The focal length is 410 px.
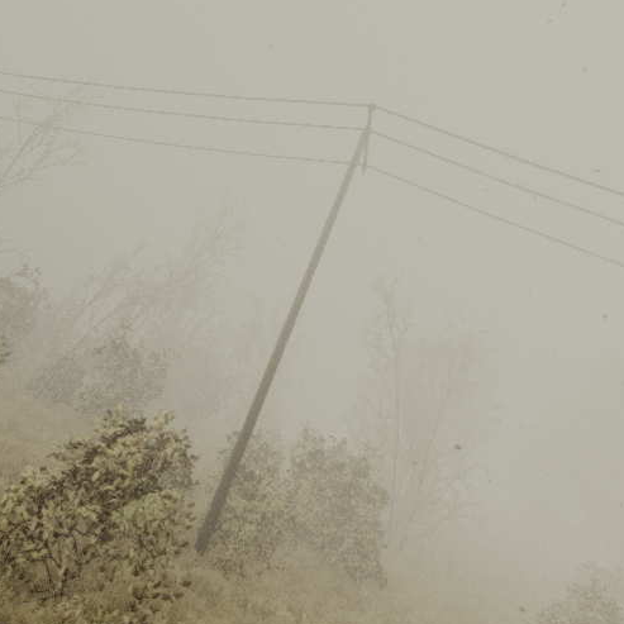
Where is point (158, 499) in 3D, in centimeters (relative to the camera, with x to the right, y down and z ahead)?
(-244, 295, 627)

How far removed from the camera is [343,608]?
10502 mm

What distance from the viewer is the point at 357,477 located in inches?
499

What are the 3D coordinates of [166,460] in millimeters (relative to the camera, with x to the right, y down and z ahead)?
(-2517, 2526, 6784)

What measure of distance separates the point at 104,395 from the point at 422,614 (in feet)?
40.4

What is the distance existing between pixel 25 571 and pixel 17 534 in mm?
776

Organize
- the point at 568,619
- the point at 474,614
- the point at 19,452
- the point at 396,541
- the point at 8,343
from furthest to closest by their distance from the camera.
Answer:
the point at 396,541, the point at 8,343, the point at 474,614, the point at 568,619, the point at 19,452

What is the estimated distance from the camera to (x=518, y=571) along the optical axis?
79.4 ft

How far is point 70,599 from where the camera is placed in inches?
246

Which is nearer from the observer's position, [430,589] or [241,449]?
[241,449]

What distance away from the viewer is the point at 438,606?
13.8 m

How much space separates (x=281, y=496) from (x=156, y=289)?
12.3 metres

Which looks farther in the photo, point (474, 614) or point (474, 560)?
point (474, 560)

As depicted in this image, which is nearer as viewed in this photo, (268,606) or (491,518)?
(268,606)

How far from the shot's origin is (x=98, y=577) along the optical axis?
5.91 meters

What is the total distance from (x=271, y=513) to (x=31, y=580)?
518cm

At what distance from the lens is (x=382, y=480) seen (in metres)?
18.6

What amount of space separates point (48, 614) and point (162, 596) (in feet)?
4.99

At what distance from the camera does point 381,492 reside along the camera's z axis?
504 inches

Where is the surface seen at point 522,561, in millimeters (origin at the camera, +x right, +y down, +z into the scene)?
(12783, 15439, 27031)

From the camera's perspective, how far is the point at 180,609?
7.05 meters

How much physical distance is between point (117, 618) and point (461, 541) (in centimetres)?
2440

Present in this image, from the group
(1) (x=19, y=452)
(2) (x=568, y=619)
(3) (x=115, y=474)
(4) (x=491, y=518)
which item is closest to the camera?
(3) (x=115, y=474)
